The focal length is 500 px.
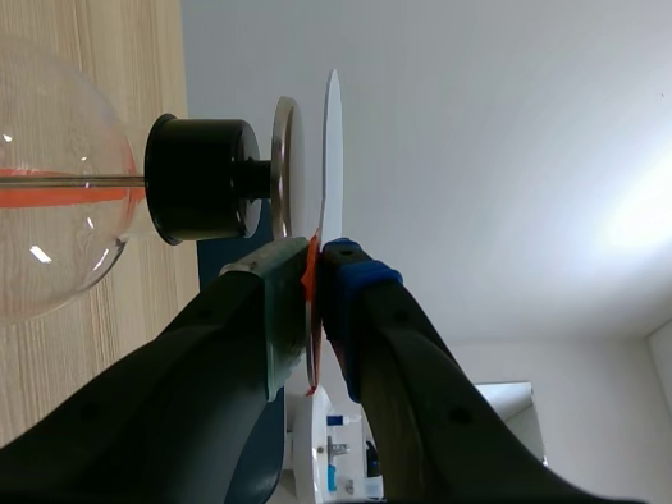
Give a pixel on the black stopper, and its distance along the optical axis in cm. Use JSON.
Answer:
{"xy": [205, 178], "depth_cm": 13.8}

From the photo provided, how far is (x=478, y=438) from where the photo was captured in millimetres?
63

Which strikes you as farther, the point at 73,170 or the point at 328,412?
the point at 328,412

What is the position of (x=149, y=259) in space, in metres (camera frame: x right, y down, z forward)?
(-0.155, 0.006, 0.427)

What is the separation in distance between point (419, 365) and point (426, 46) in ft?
4.171

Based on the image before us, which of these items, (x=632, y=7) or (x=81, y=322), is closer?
(x=81, y=322)

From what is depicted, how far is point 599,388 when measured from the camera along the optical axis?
2750 mm

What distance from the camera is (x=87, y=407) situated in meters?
0.066

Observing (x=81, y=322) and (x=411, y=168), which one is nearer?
(x=81, y=322)

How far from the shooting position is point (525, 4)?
1.114 meters

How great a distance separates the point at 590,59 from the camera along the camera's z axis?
4.054 ft

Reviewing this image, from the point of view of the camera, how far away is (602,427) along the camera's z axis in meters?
2.655

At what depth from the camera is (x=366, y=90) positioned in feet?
4.388

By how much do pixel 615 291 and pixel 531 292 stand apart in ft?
1.327

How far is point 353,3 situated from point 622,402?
103.58 inches

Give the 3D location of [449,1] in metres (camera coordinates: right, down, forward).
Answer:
(0.258, -0.567, 1.109)

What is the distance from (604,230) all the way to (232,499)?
1.791 meters

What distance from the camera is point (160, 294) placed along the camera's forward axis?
0.450 meters
